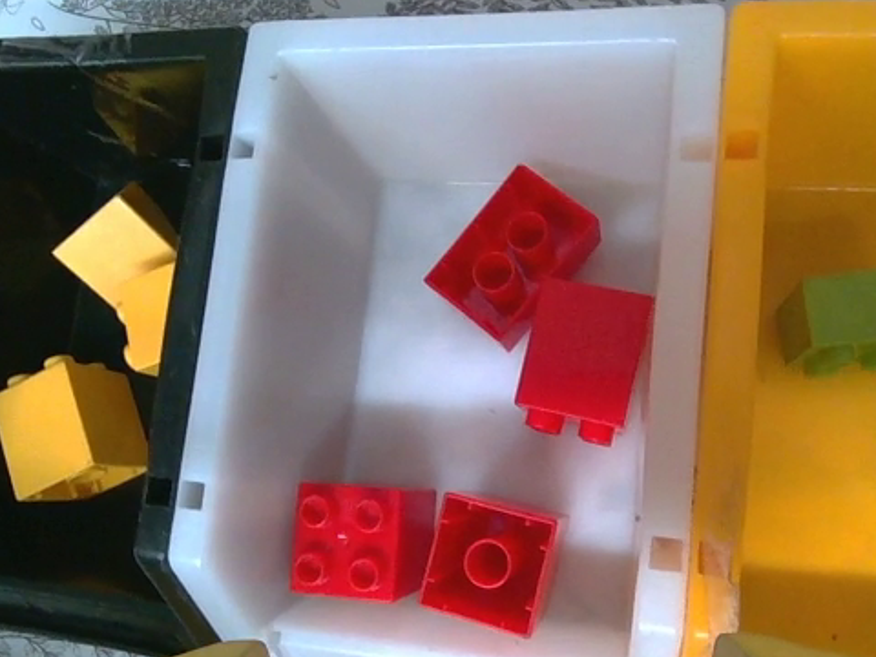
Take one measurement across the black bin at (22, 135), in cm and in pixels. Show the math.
Physical span ~ 18.0 cm
Opposite edges: (69, 39), (69, 636)
Apparent span = 636 - 39 = 597 px
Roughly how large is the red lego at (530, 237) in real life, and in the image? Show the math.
Physical span ~ 4.6 cm
Opposite edges: (467, 314), (565, 196)
Apparent span = sqrt((565 - 467)**2 + (314 - 196)**2) = 153 px
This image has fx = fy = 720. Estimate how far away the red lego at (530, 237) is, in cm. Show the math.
Depth = focal length * physical span / apparent span = 720 * 4.6 / 153 = 21.6 cm
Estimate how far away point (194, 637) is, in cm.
19.9
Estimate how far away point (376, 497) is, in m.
0.201
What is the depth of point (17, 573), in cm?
22.4
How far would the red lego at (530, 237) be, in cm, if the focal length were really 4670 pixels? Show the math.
Depth = focal length * physical span / apparent span = 4670 * 4.6 / 153 = 140.4 cm
